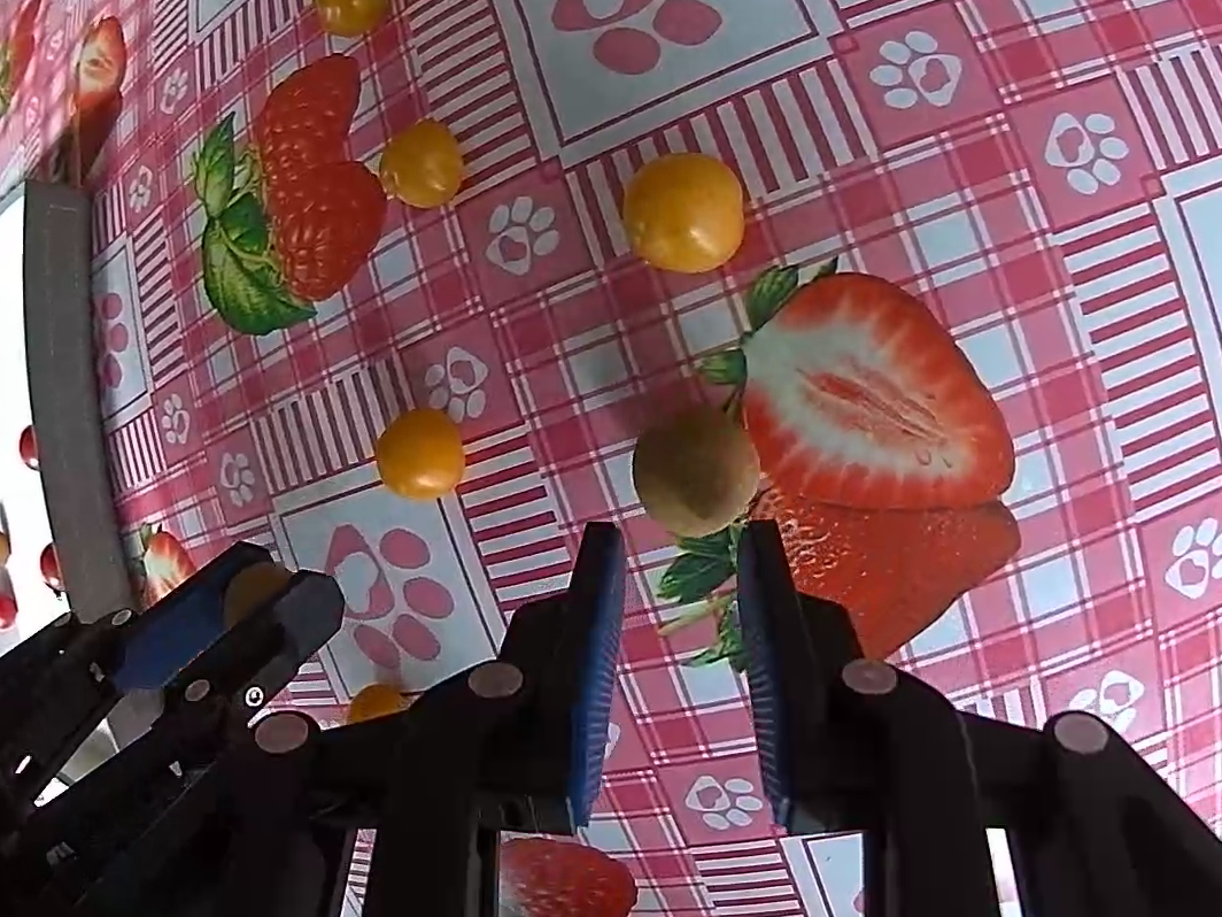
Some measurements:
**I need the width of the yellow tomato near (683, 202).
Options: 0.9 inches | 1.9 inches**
0.9 inches

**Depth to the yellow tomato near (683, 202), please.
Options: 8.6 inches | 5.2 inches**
5.2 inches

